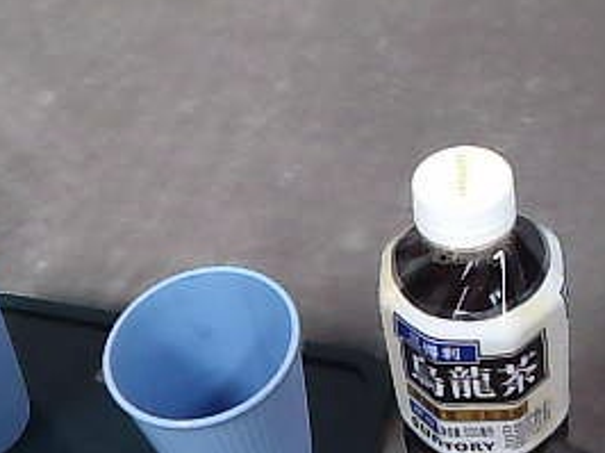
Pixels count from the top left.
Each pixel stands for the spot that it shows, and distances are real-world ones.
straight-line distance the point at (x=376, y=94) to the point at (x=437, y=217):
37.1 cm.
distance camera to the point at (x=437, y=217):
31.8 cm.
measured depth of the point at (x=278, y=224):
61.2 cm.
